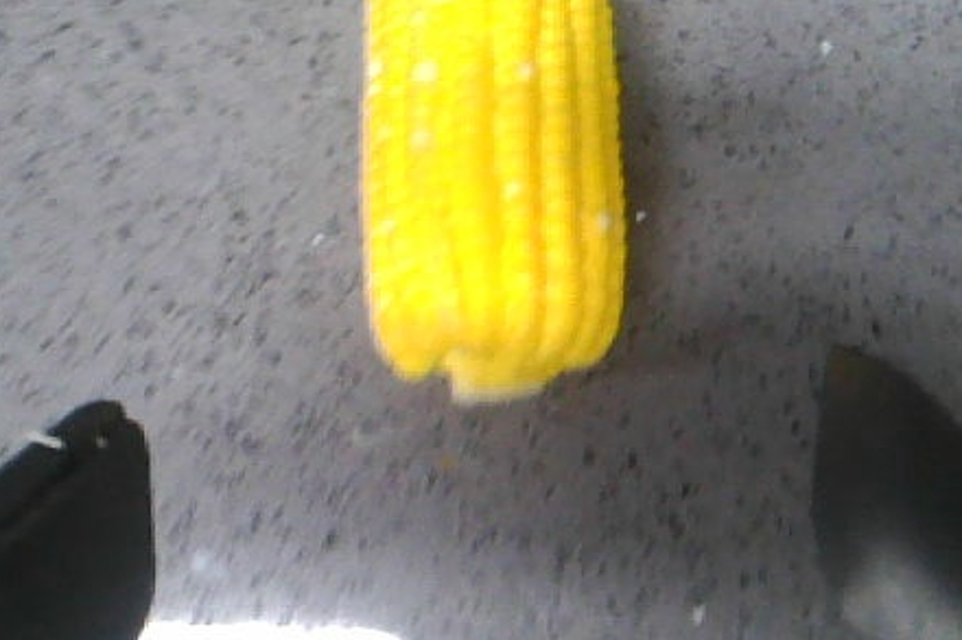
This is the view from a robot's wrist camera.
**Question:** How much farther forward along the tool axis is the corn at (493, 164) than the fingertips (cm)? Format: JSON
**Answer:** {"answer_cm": 8.6}

